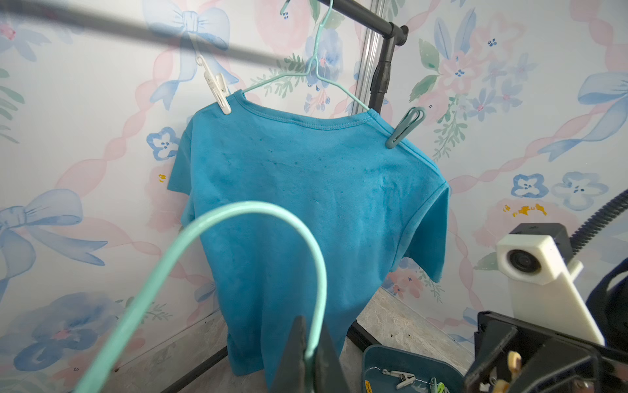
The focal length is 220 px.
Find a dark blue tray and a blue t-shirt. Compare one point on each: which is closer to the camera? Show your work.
Dark blue tray: at (380, 356), depth ≈ 55.1 cm
Blue t-shirt: at (367, 194), depth ≈ 32.2 cm
Comparison: 32.2 < 55.1
Answer: blue t-shirt
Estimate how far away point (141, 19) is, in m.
0.345
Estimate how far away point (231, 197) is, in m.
0.401
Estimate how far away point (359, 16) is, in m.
0.327
